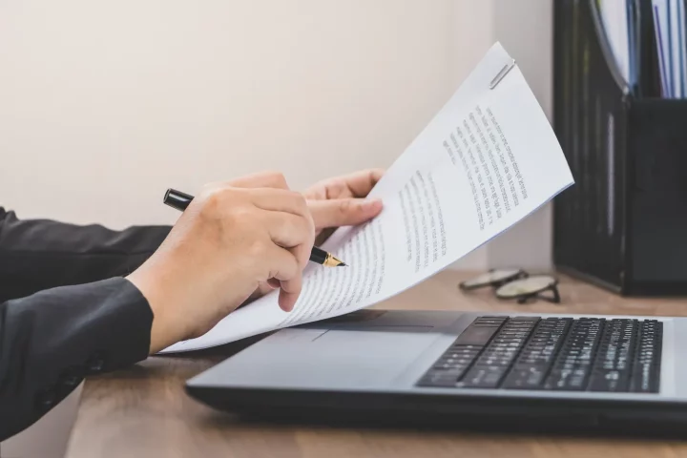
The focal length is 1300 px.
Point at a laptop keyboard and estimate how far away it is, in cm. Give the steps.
Pixel: (551, 355)
Edge pixels: (433, 364), (660, 351)
Span in pixels = sqrt((660 - 433)^2 + (364 - 351)^2) = 227 px
Real span ≈ 11.4 cm
Depth = focal length * real span / span in pixels = 1300 * 11.4 / 227 = 65.3 cm
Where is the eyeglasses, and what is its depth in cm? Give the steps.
Pixel: (516, 285)
Edge pixels: (462, 281), (557, 289)
Span in pixels = sqrt((557 - 462)^2 + (289 - 281)^2) = 95 px
Real span ≈ 7.1 cm
Depth = focal length * real span / span in pixels = 1300 * 7.1 / 95 = 97.2 cm
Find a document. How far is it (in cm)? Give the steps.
Pixel: (428, 203)
Edge pixels: (162, 352), (540, 112)
Span in pixels = sqrt((540 - 162)^2 + (352 - 112)^2) = 448 px
Real span ≈ 27.1 cm
Depth = focal length * real span / span in pixels = 1300 * 27.1 / 448 = 78.6 cm
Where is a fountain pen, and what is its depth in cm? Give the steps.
Pixel: (314, 253)
Edge pixels: (165, 194), (344, 264)
Span in pixels = sqrt((344 - 165)^2 + (264 - 194)^2) = 192 px
Real span ≈ 11.9 cm
Depth = focal length * real span / span in pixels = 1300 * 11.9 / 192 = 80.6 cm
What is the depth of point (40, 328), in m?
0.67
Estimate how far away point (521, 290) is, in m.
0.95
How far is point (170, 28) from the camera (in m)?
1.12
